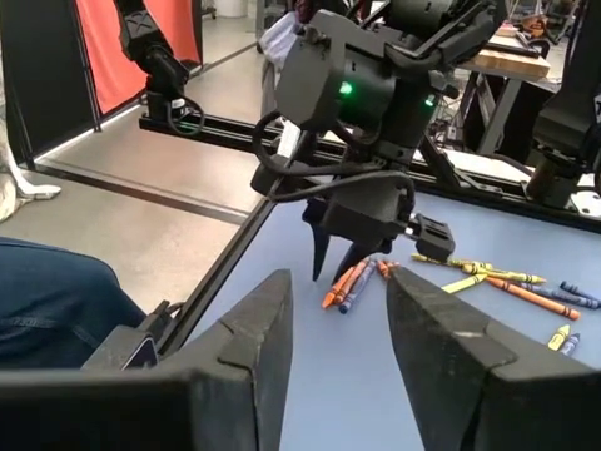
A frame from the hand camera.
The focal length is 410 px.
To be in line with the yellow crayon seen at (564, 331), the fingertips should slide 242 mm right.
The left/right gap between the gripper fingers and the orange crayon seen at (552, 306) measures 247 mm right.
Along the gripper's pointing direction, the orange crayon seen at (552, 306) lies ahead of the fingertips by 256 mm.
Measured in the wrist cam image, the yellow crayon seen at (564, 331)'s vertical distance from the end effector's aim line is 174 mm down.
